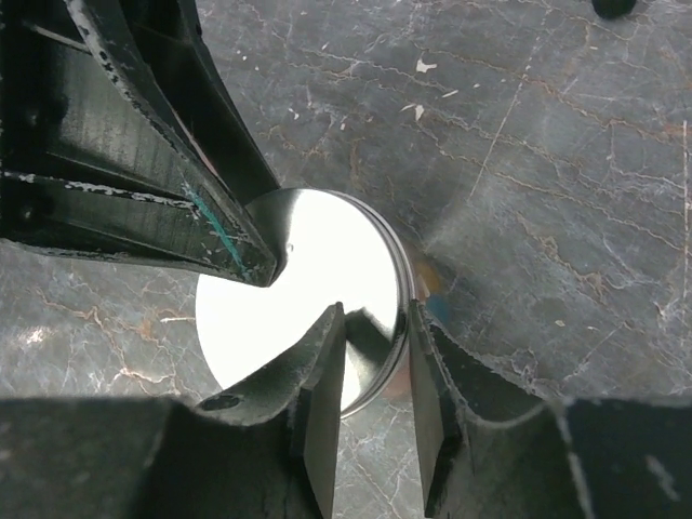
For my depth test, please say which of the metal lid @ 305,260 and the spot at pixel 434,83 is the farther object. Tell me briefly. It would be the spot at pixel 434,83.
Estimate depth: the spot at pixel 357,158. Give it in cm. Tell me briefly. About 24.3 cm.
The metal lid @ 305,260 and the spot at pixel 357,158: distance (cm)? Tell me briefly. Around 9.7 cm.
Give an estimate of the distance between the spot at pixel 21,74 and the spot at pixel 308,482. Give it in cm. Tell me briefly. Close to 12.2 cm.
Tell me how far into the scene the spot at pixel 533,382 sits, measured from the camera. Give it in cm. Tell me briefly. About 18.7 cm.
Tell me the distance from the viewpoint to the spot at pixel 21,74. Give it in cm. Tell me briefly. Approximately 12.4 cm.
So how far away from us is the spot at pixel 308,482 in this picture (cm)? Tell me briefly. The depth is 7.6 cm.
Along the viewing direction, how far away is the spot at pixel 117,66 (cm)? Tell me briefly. Estimated at 12.2 cm.
